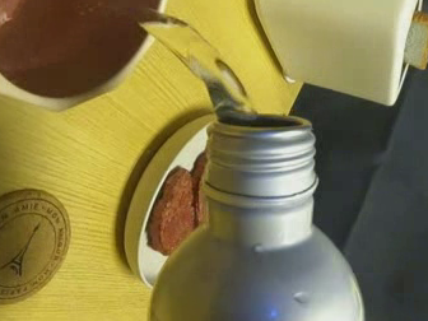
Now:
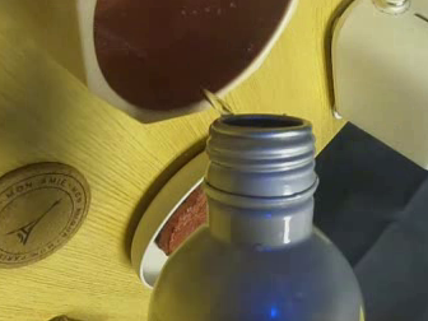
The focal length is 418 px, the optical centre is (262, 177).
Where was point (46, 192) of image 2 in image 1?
[23, 220]
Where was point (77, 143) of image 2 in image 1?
[37, 166]
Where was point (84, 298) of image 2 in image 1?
[101, 317]
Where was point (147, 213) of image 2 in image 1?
[129, 216]
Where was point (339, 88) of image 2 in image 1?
[280, 52]
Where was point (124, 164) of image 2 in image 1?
[90, 176]
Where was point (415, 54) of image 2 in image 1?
out of view
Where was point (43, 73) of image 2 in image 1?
out of view
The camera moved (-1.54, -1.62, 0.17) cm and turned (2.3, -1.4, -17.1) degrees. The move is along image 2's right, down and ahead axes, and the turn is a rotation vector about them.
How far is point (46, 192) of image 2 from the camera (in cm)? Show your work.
In image 1: (23, 220)
Lens distortion: too large to triangulate
Depth ≈ 24.2 cm
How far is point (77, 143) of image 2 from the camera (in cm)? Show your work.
In image 1: (37, 166)
Lens distortion: too large to triangulate
Depth ≈ 24.3 cm
